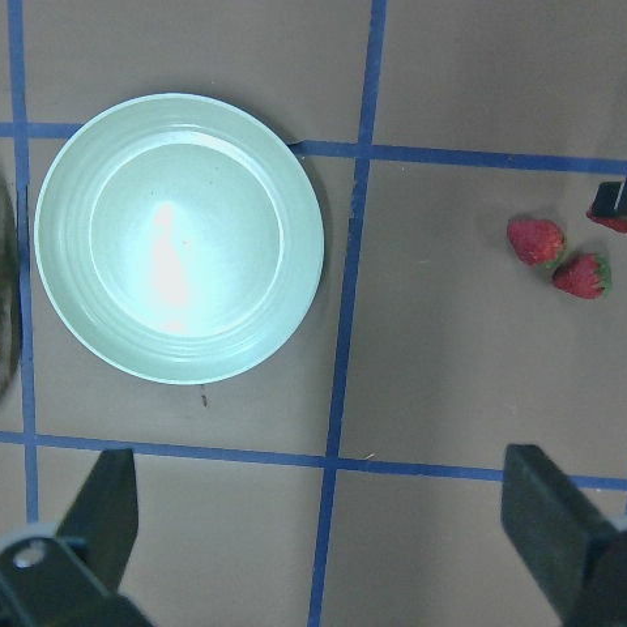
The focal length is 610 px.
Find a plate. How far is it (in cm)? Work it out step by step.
Pixel: (180, 247)
Opposite edges: (34, 239), (323, 239)
Size in the image = 323 - 34 = 289 px
Actual size: about 19.7 cm
Distance from the camera = focal length * actual size / size in the image = 610 * 19.7 / 289 = 41.6 cm
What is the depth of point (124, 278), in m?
0.44
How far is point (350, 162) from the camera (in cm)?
42.1
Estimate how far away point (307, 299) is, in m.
0.42
